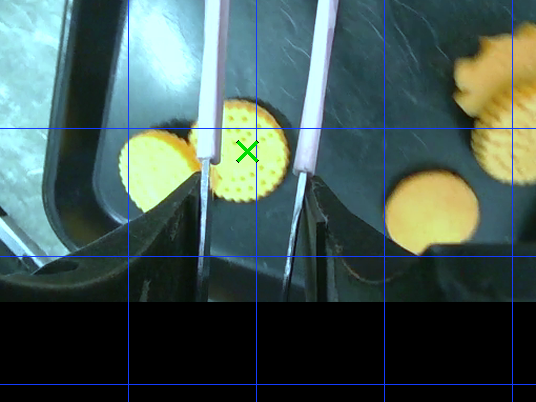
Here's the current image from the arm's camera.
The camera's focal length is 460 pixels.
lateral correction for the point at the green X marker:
left 0.3 inches
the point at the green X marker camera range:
8.3 inches
